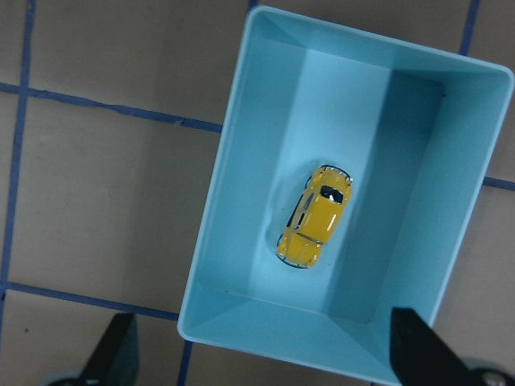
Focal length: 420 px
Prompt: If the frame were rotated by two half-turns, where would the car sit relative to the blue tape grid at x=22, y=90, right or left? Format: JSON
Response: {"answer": "right"}

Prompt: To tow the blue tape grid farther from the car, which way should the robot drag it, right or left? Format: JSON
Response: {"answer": "left"}

